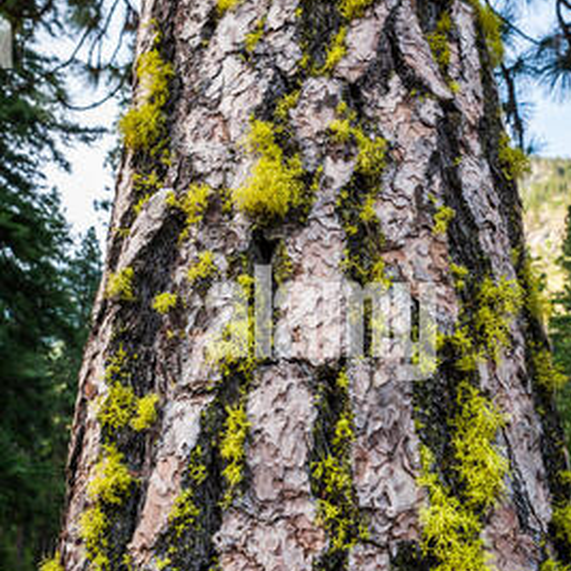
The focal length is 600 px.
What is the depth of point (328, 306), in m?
0.793
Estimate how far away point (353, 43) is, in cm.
90.9
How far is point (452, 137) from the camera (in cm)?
91.7
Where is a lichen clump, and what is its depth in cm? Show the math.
Pixel: (148, 103)
Endpoints: (140, 148), (157, 48)
Size in the image = sqrt((157 - 140)^2 + (148 - 48)^2) = 101 px
True size ≈ 16.5 cm
Distance = focal length * true size / size in the image = 600 * 16.5 / 101 = 98.0 cm
